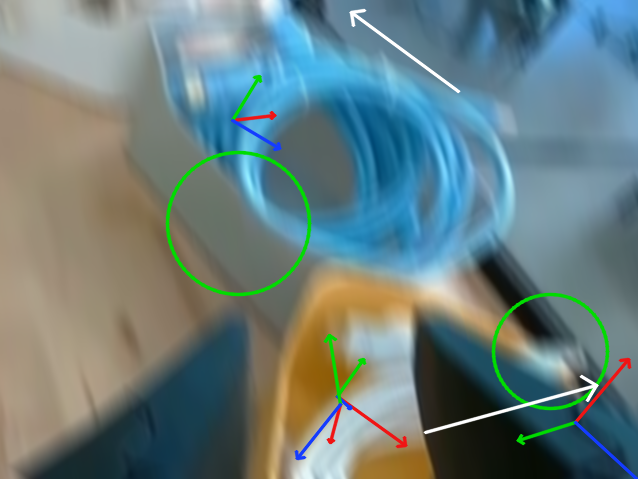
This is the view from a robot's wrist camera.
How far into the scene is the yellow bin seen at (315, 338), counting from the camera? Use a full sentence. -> The estimated depth of the yellow bin seen at (315, 338) from the camera is 295mm.
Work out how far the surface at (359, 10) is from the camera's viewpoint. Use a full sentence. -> The camera sees the surface at (359, 10) at a depth of 3113mm.
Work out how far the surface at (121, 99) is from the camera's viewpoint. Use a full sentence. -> The surface at (121, 99) appears at a camera distance of 406mm.
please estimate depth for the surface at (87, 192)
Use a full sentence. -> From where the picture was taken, the surface at (87, 192) is about 355mm away.
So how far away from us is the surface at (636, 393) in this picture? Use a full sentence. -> The distance from the camera to the surface at (636, 393) is 2137mm.
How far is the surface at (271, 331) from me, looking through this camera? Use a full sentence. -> From the viewpoint of this photo, the surface at (271, 331) is 355mm away.
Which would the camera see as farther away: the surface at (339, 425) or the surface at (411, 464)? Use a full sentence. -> Of the surface at (339, 425) and the surface at (411, 464), the one sitting further away is the surface at (411, 464).
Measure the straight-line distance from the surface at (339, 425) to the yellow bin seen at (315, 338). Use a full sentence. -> The distance of the surface at (339, 425) from the yellow bin seen at (315, 338) is about 47mm.
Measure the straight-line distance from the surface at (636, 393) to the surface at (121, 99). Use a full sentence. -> Measured point to point, the surface at (636, 393) and the surface at (121, 99) are 2153mm apart.
